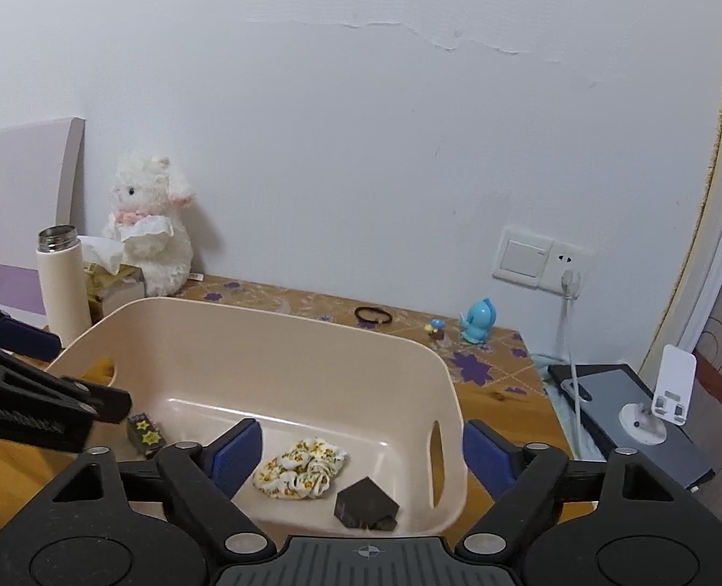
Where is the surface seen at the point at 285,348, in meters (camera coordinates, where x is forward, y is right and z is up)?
(0.358, -0.068, -0.049)

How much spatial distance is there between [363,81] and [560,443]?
1.838ft

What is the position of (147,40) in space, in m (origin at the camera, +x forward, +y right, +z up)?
(0.525, -0.364, 0.445)

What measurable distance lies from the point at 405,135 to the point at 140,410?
50.8 cm

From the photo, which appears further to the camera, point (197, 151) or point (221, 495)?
point (197, 151)

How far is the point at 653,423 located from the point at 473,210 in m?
0.460

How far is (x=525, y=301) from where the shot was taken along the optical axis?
66.3cm

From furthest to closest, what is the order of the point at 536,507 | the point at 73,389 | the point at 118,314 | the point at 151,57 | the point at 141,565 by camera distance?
1. the point at 151,57
2. the point at 118,314
3. the point at 73,389
4. the point at 536,507
5. the point at 141,565

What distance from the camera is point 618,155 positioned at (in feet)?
1.787

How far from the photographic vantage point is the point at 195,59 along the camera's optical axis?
0.542 meters

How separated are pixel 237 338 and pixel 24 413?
10.00 inches

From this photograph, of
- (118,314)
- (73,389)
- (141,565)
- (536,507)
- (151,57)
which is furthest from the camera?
(151,57)

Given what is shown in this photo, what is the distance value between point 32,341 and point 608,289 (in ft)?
2.584

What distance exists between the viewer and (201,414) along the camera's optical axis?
0.371 metres

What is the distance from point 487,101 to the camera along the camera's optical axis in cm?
54.4

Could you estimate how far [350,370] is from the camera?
358 millimetres

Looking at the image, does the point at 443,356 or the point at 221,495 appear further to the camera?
the point at 443,356

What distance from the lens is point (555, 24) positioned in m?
0.476

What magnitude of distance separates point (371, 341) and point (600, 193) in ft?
1.628

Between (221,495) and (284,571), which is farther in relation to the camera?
(221,495)

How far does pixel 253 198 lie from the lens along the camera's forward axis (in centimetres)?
63.3

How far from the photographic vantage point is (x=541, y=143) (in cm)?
55.8

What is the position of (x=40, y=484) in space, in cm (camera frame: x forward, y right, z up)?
(24.5, -28.8, -15.9)
